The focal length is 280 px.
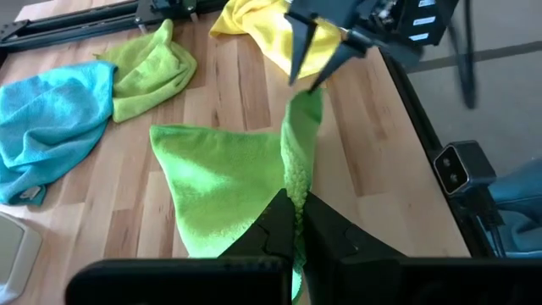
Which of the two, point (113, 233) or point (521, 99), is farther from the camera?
point (521, 99)

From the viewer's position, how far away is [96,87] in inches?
17.52

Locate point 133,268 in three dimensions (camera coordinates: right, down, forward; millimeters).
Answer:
(-17, 14, 34)

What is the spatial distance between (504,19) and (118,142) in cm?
194.4

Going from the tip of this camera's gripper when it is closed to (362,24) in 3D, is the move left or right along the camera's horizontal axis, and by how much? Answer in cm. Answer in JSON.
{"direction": "right", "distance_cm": 7.5}

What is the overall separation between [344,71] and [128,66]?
364 millimetres

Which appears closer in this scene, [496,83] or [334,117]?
[334,117]

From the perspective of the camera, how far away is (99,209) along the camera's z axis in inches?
14.07

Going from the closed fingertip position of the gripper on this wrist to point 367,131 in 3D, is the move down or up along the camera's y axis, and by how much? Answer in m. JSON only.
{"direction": "up", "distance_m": 0.050}

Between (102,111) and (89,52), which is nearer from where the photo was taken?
(102,111)

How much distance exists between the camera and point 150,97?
0.43 meters

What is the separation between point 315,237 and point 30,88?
593mm

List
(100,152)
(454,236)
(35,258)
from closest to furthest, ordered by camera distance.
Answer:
(454,236), (35,258), (100,152)

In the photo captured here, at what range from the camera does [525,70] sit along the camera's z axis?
1.27 m

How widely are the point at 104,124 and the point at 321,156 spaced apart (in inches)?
13.38

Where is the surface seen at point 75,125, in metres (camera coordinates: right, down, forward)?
(-0.300, -0.044, 0.412)

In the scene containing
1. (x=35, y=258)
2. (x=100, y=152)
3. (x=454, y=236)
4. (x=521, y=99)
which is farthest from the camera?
(x=521, y=99)

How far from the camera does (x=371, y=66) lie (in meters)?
0.41

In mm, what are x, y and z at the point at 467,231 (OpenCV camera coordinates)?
(201, 79, 281)

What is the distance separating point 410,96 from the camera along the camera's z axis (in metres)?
0.37

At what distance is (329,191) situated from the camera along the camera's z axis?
1.067 ft

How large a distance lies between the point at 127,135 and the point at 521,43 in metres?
1.82

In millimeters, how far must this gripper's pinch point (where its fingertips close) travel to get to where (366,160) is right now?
252

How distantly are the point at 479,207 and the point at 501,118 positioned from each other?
1219 mm

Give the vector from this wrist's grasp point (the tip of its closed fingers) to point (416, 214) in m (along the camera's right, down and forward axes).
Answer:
(0.146, 0.046, 0.188)

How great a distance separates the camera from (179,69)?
438 mm

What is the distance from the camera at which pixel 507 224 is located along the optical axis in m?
0.27
